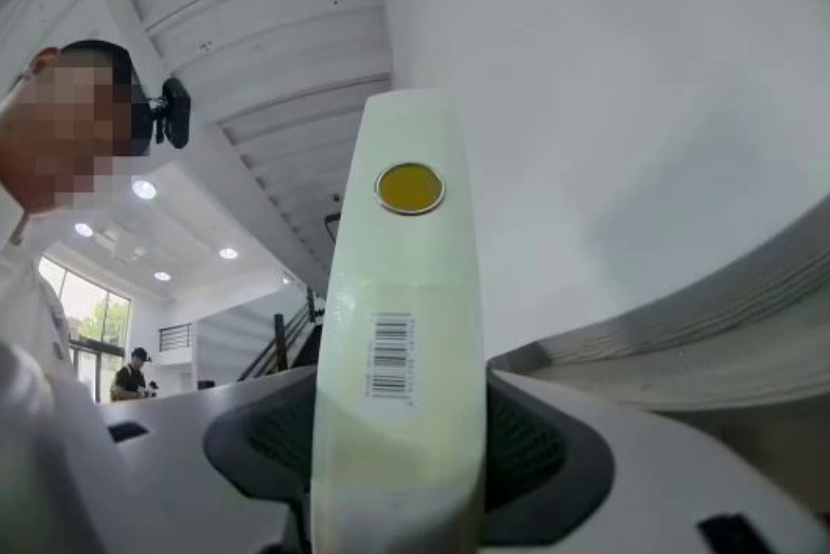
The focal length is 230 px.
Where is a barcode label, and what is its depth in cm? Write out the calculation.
Position in the image: (393, 357)
Edges: (389, 398), (395, 314)
Size in pixels = sqrt((395 - 389)^2 + (398 - 314)^2) = 84 px
Actual size: about 2.9 cm
Depth = focal length * actual size / size in pixels = 230 * 2.9 / 84 = 7.9 cm
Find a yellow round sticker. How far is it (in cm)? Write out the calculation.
Position in the image: (410, 188)
Edges: (375, 189), (444, 189)
Size in pixels = 444 - 375 = 69 px
Actual size: about 3.1 cm
Depth = focal length * actual size / size in pixels = 230 * 3.1 / 69 = 10.3 cm
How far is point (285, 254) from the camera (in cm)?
235.4
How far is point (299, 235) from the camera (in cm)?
246.3
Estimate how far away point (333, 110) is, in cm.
139.0
